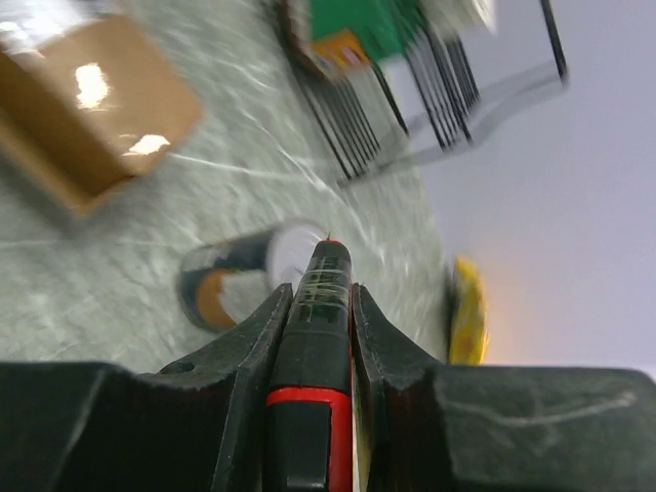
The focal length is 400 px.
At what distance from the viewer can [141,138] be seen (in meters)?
0.225

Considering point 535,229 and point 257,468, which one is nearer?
point 257,468

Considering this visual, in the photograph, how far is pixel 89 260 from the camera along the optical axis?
0.265 metres

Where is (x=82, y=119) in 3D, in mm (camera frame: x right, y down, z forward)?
(-130, -64, 204)

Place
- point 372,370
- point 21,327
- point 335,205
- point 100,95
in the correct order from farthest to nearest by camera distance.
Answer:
point 335,205
point 21,327
point 100,95
point 372,370

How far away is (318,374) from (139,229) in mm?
250

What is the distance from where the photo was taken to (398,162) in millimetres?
620

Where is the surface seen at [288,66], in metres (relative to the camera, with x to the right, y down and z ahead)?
(-0.053, -0.200, 0.452)

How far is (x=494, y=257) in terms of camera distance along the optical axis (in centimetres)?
67.0

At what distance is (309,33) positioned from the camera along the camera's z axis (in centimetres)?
42.0

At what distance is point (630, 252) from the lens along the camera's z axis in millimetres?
553

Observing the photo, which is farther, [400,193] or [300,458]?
[400,193]

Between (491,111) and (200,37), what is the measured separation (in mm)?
431

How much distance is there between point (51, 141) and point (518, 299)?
0.659m

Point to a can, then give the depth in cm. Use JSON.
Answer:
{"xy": [241, 277], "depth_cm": 25.9}

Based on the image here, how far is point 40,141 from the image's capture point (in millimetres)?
220

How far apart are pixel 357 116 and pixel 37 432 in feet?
1.799

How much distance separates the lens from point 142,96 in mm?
228
